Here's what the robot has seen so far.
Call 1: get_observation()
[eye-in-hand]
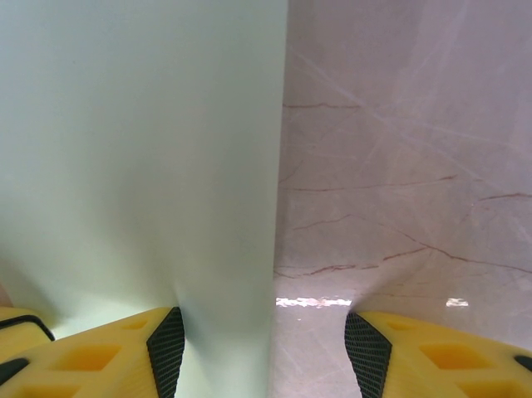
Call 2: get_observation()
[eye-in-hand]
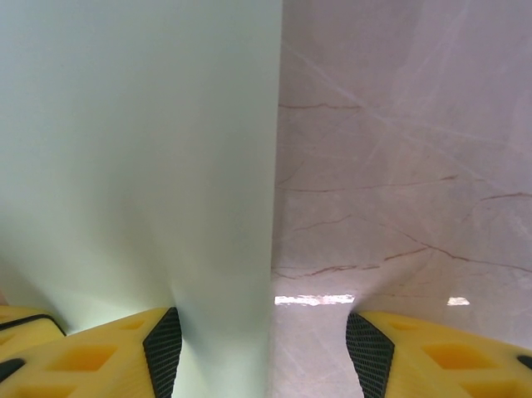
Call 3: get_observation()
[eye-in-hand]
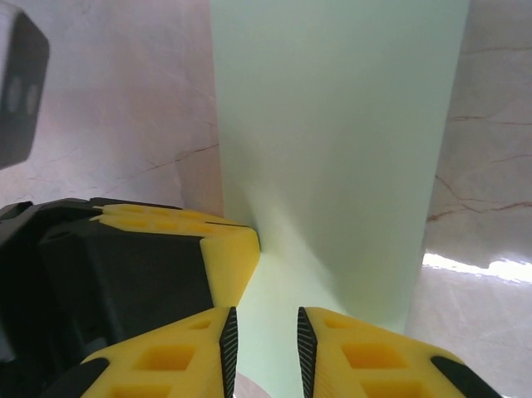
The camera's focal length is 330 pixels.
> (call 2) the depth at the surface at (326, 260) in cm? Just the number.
7.9
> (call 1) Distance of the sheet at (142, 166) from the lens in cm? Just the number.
7.3
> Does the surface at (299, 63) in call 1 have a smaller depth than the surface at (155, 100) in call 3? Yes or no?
yes
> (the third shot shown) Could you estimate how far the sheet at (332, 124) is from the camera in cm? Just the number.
11.0
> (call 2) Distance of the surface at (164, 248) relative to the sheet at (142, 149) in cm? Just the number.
2.7
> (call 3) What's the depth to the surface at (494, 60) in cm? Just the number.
8.2
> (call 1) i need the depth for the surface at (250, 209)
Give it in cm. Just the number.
7.5
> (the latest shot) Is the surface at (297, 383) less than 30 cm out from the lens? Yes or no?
yes
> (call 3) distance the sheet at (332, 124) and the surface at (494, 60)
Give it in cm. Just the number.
4.6
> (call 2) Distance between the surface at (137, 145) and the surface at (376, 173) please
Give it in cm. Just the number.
5.0
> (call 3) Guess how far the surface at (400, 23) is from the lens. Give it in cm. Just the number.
9.0
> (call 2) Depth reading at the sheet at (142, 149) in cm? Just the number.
7.0
